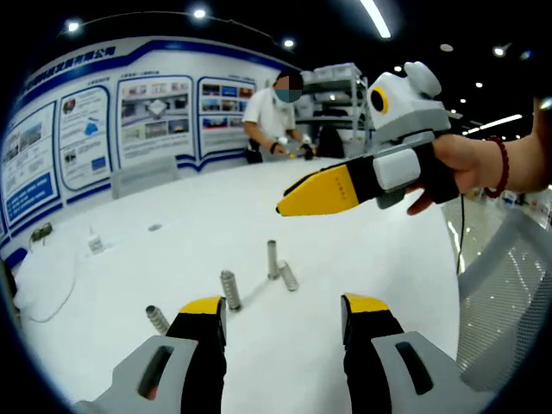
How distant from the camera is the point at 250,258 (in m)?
0.287

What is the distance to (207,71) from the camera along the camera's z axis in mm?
1706

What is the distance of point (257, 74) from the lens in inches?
89.73

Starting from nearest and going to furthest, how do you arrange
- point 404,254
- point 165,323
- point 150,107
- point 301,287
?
point 165,323
point 301,287
point 404,254
point 150,107

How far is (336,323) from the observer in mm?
168

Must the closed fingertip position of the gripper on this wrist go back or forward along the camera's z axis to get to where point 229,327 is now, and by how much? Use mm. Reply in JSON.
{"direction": "forward", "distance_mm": 50}

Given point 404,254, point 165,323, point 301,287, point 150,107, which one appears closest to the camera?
point 165,323

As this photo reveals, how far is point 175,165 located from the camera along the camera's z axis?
3.043ft

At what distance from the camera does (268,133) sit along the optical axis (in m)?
1.384

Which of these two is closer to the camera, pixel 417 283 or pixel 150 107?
pixel 417 283

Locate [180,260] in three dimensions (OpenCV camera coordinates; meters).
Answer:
(-0.170, 0.084, 0.272)

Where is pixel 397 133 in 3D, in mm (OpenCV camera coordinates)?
(107, -71, 131)

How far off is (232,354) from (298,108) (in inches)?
114.53

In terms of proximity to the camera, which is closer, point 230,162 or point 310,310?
point 310,310

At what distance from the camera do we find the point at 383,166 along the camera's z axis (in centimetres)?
10.4

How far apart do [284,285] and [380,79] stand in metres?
0.259

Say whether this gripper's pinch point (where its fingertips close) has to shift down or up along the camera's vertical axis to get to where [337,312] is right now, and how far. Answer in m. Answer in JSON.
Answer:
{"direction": "down", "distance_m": 0.058}

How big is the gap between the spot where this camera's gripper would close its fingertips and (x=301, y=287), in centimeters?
11.9

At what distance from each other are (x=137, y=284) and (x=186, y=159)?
2112mm

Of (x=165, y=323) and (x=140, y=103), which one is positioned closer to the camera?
(x=165, y=323)

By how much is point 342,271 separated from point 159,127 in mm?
2203

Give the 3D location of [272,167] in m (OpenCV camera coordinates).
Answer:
(-0.046, -0.279, 1.145)

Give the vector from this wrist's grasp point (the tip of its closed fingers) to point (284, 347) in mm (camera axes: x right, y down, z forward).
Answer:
(0, 75, 29)

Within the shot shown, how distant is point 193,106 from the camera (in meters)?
1.782

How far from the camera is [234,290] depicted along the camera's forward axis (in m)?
0.177

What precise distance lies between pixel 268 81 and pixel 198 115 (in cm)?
139.3

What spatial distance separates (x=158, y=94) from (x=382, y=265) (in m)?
2.356
